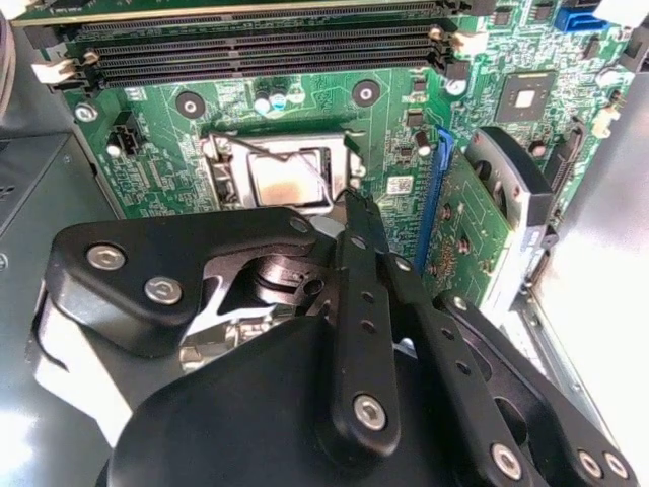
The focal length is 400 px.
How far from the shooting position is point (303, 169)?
19.4cm

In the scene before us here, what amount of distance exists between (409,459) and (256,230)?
0.062m

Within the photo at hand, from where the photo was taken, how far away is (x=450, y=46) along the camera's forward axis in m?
0.149

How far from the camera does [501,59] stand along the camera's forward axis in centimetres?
16.9

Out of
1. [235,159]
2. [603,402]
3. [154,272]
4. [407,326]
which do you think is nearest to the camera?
[154,272]

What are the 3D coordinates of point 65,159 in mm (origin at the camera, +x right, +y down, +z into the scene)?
(-117, -37, 180)

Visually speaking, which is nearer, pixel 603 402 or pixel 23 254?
pixel 23 254

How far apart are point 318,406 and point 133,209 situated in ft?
0.594

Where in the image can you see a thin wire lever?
[266,152]

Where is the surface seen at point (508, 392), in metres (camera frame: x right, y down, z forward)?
(0.045, 0.037, 0.098)

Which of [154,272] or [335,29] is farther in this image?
[335,29]

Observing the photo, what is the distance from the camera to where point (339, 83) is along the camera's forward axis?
172 millimetres

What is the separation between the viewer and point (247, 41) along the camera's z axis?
150mm

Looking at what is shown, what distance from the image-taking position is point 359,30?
151mm

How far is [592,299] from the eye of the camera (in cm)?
23.6

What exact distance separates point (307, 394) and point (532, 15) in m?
0.169

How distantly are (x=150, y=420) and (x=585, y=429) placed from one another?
88mm

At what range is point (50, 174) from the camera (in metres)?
0.169
